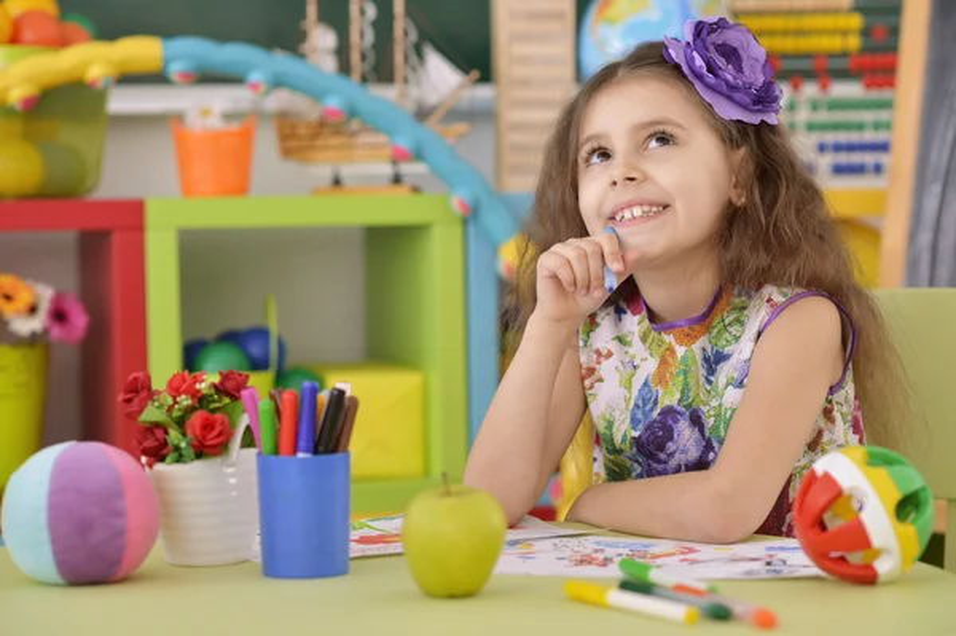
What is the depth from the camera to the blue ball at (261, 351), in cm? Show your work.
Opposite edges: (238, 344), (285, 344)
Real span across the view ≈ 8.1 cm
Span in the image = 285 - 238 = 47 px
Focal length ≈ 2270 px
Distance = focal length × real span / span in the image = 2270 × 8.1 / 47 = 391.2 cm
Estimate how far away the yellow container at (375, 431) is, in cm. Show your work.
Opposite edges: (369, 363), (369, 478)
Real span across the view ≈ 19.8 cm
Span in the image = 478 - 363 = 115 px
Distance = focal length × real span / span in the image = 2270 × 19.8 / 115 = 390.8 cm
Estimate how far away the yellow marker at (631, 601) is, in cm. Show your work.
Opposite edges: (563, 587), (699, 615)
Real span across the view ≈ 9.8 cm
Span in the image = √((699 - 563)² + (615 - 587)²) = 139 px
Distance = focal length × real span / span in the image = 2270 × 9.8 / 139 = 160.0 cm
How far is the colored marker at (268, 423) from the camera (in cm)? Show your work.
Opposite edges: (267, 397), (270, 455)
Real span across the view ≈ 4.4 cm
Span in the image = √((270 - 267)² + (455 - 397)²) = 58 px
Distance = focal length × real span / span in the image = 2270 × 4.4 / 58 = 172.2 cm
